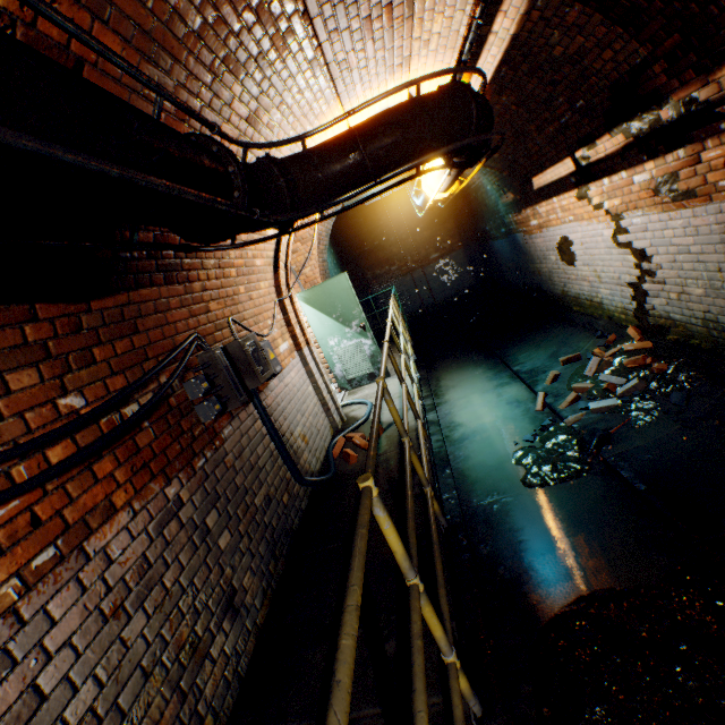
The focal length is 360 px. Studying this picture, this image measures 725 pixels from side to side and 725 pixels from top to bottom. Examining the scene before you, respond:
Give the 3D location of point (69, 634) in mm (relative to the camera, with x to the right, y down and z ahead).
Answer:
(-1227, 1142, 1520)

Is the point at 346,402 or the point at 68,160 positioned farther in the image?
the point at 346,402

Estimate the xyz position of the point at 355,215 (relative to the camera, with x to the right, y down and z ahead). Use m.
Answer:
(-0.26, -5.14, 12.70)

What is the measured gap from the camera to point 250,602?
259 cm

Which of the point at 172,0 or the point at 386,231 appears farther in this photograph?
the point at 386,231

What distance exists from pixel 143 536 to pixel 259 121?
343 cm

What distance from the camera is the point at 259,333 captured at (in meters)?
4.22

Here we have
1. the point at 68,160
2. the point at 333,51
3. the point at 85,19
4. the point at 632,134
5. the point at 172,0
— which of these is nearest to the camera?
the point at 68,160

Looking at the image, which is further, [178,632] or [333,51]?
[333,51]

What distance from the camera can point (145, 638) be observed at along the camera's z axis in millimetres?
1811

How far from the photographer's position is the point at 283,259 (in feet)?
16.8

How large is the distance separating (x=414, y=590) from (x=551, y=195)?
648 centimetres

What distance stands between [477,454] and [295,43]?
5.00 m

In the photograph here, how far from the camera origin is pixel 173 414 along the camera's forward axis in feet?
8.21

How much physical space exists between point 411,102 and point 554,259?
5.39 metres

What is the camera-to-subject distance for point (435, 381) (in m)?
8.59

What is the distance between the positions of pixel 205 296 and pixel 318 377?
2.48m

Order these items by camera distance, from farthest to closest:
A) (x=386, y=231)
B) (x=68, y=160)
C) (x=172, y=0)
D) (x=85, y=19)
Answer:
1. (x=386, y=231)
2. (x=172, y=0)
3. (x=85, y=19)
4. (x=68, y=160)

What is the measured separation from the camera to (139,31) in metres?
1.85

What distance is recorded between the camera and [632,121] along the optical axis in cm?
352

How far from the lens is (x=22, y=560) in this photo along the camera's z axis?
1449 mm

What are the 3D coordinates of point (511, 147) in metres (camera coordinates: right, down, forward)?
(2.44, -3.52, 5.95)

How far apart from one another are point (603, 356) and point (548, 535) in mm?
3151
